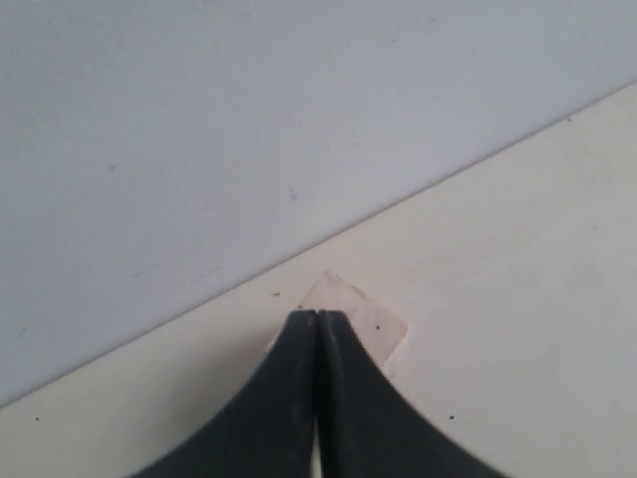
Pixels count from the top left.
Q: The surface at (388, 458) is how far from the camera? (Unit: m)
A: around 0.062 m
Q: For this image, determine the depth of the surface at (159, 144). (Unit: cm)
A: around 15.5 cm
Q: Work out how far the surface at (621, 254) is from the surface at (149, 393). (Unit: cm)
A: around 22.6 cm
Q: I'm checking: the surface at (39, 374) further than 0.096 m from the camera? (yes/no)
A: yes
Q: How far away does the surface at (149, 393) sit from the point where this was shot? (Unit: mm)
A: around 219 mm
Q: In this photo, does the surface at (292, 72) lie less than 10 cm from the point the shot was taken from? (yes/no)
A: no
